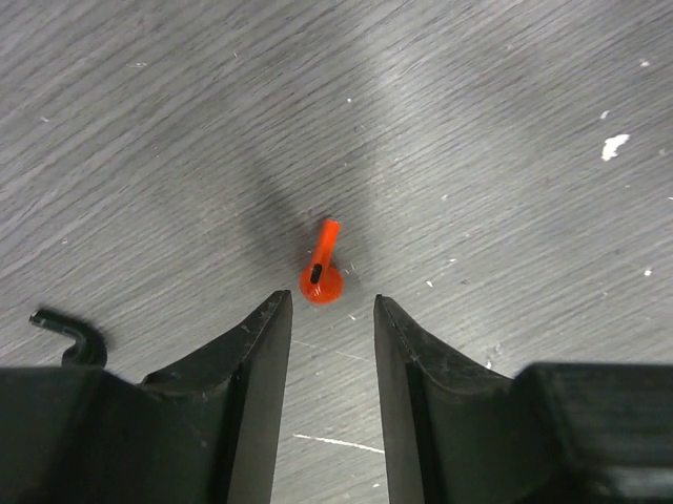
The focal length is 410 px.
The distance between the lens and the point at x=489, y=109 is 13.8 cm.
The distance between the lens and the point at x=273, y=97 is 13.1 cm.
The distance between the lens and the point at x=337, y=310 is 16.9 cm.
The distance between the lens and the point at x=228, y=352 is 8.9 cm.
